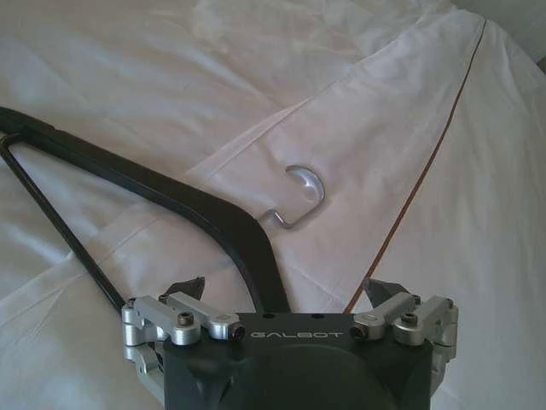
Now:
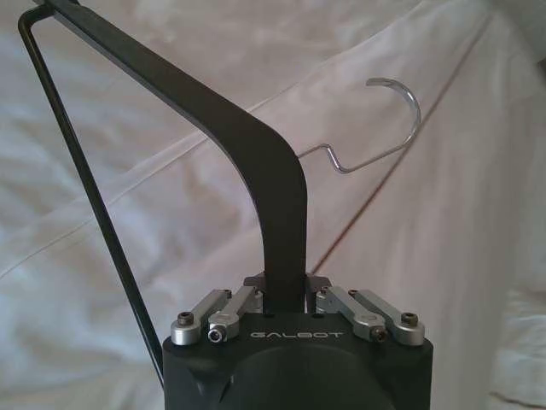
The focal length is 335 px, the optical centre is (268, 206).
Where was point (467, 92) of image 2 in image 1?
[483, 83]
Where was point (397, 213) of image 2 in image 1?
[451, 181]
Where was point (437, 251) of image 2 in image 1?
[495, 213]
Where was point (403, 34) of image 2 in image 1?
[415, 39]
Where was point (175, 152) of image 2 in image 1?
[248, 137]
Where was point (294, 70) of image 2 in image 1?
[330, 72]
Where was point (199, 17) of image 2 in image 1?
[244, 33]
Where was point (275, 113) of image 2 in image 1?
[324, 104]
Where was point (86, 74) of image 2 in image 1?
[165, 79]
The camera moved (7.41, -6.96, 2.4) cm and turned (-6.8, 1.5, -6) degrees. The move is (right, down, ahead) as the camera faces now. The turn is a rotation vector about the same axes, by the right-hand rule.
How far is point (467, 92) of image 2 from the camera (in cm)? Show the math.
In image 1: (483, 83)
Lens distortion: small
With the camera's turn undone = (483, 83) rotated by (6.8, -1.5, 6) degrees = (495, 62)
Parallax in y = 62 - 92 = -30 px
Pixels from centre = 62 - 206 = -144 px
Depth = (focal length * move down - pixels from centre * move ahead) / parallax = (335 * (-6.96) - (-144) * 2.4) / (-30) = (-2331.6 - (-345.6)) / (-30) = -1986 / (-30) = 66.2 cm
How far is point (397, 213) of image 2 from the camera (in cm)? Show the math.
In image 1: (451, 181)
Lens distortion: small
With the camera's turn undone = (451, 181) rotated by (6.8, -1.5, 6) degrees = (446, 160)
Parallax in y = 160 - 213 = -53 px
Pixels from centre = 160 - 206 = -46 px
Depth = (focal length * move down - pixels from centre * move ahead) / parallax = (335 * (-6.96) - (-46) * 2.4) / (-53) = (-2331.6 - (-110.4)) / (-53) = -2221.2 / (-53) = 41.9 cm
